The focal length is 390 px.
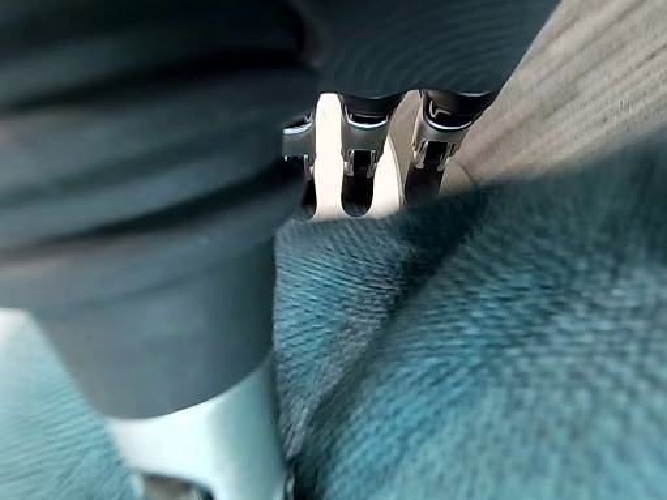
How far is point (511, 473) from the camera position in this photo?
0.220ft

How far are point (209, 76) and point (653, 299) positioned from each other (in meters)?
0.080

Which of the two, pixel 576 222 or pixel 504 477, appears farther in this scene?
pixel 576 222

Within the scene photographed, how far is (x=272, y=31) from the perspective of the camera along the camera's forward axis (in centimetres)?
5.4

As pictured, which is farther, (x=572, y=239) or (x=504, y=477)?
(x=572, y=239)

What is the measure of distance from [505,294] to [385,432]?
40 mm

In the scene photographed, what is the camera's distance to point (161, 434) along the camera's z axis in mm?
66

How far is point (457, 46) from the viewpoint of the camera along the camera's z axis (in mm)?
73

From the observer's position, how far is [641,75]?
555 millimetres

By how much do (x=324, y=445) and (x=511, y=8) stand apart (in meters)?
0.097

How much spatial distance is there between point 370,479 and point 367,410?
0.046 feet

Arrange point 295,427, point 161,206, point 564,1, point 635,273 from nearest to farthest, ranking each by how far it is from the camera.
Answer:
point 161,206 < point 635,273 < point 295,427 < point 564,1

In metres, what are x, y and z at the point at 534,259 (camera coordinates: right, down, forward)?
(0.046, 0.002, 0.091)

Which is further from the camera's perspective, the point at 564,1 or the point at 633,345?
the point at 564,1

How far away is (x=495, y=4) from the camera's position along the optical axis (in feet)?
0.213

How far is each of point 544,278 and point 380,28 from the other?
2.41 inches

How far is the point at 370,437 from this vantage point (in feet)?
0.287

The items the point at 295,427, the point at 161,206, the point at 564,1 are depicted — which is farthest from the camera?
the point at 564,1

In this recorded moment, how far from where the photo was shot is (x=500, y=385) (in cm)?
7.8

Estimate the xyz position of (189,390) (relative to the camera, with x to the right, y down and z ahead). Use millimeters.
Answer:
(-24, 23, 65)

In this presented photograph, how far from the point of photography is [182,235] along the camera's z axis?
5.5 cm

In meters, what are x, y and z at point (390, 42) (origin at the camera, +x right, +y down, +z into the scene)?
(0.010, -0.037, 0.069)

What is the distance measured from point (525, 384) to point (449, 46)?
6.5cm
